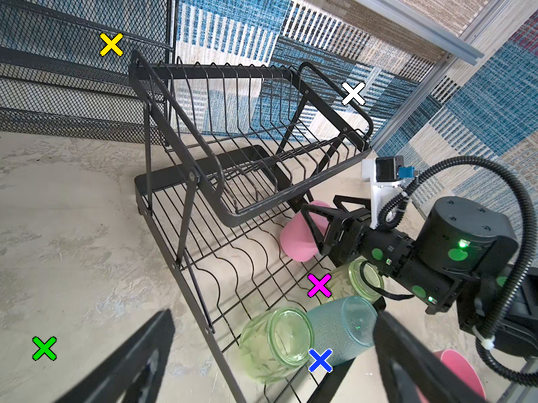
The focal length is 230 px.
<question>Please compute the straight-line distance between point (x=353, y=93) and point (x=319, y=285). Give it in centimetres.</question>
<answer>~55.6 centimeters</answer>
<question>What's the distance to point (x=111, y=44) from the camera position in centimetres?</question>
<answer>~38.0 centimeters</answer>
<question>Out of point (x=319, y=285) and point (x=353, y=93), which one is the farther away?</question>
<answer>Point (x=353, y=93)</answer>
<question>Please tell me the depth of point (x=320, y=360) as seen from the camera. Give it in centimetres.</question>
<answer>~33.9 centimeters</answer>
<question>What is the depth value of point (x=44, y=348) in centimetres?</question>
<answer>~28.1 centimeters</answer>
